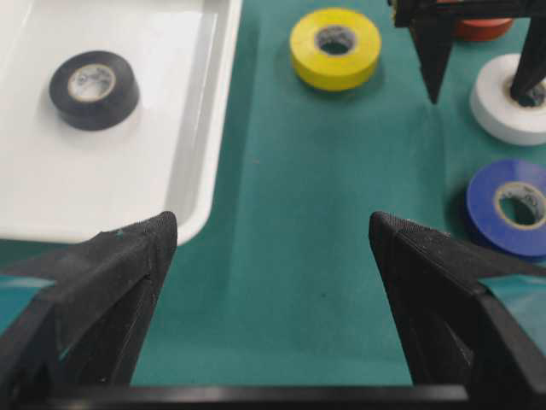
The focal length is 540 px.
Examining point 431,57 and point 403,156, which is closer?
point 431,57

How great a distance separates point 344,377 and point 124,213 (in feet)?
0.629

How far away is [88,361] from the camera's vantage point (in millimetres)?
126

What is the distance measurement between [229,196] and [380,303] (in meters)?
0.133

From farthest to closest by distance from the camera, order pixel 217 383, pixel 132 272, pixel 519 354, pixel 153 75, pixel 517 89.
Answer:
1. pixel 153 75
2. pixel 517 89
3. pixel 217 383
4. pixel 132 272
5. pixel 519 354

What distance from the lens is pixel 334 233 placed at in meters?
0.389

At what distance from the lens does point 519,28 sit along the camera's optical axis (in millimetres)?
476

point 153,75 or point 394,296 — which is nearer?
point 394,296

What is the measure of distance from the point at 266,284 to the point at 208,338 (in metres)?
0.053

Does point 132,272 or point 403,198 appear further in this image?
point 403,198

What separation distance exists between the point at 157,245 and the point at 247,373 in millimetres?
223

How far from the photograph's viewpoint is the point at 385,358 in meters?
0.348

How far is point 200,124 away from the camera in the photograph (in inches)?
16.76

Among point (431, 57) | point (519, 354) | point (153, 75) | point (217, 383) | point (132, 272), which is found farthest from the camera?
point (153, 75)

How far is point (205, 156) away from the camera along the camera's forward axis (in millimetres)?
373

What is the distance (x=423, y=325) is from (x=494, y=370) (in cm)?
4.1

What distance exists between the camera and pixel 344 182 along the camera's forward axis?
0.409m

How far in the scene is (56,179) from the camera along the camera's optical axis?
1.355ft

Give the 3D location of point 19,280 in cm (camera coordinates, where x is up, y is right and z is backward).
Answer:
(-1.5, -4.5, -10.0)

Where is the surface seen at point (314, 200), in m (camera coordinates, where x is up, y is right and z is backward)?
(0.000, 0.037, -0.402)

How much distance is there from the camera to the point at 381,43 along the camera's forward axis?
1.547 feet

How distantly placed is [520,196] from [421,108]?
0.103 m

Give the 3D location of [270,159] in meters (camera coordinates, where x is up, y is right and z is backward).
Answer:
(0.032, 0.004, -0.419)
